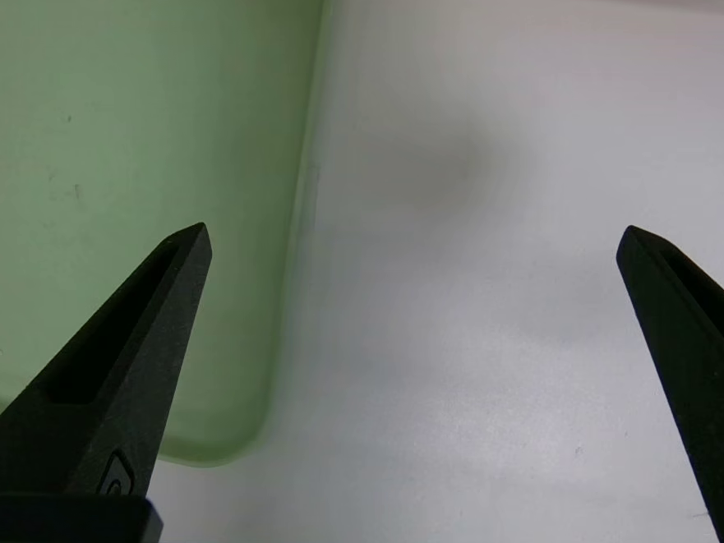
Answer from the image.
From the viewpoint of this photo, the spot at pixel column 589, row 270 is 23 cm away.
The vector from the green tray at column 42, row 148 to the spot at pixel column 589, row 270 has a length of 25 cm.
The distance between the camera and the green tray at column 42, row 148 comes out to 25 cm.
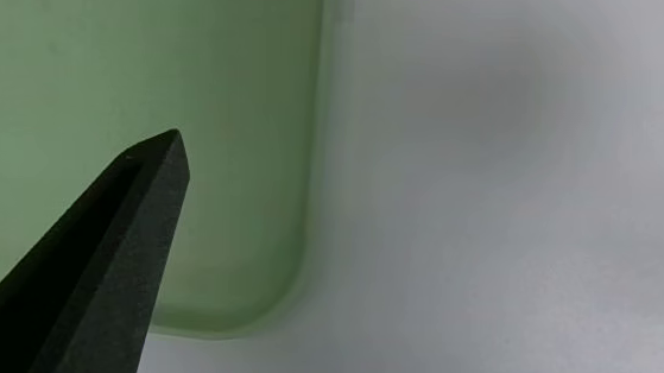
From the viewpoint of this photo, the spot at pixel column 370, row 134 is 26 cm away.
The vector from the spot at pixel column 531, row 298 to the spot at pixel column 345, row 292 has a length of 6 cm.
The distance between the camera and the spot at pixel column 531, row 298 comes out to 25 cm.
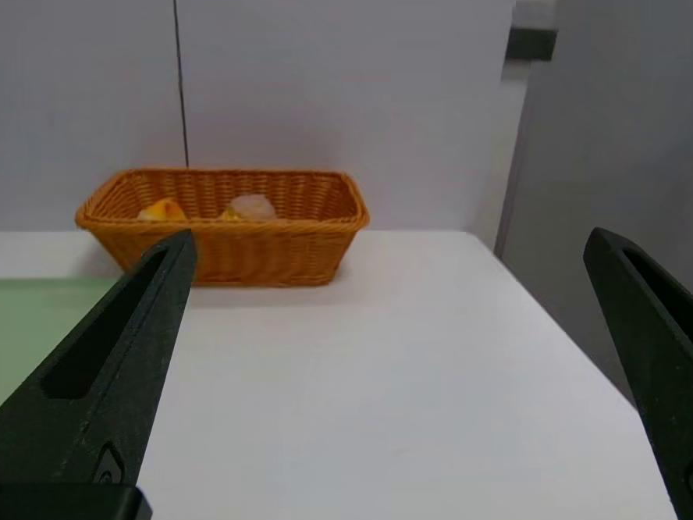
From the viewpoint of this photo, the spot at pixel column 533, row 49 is 67 cm away.
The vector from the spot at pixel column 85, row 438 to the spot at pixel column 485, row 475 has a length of 32 cm.
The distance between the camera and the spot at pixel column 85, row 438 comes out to 7 cm.
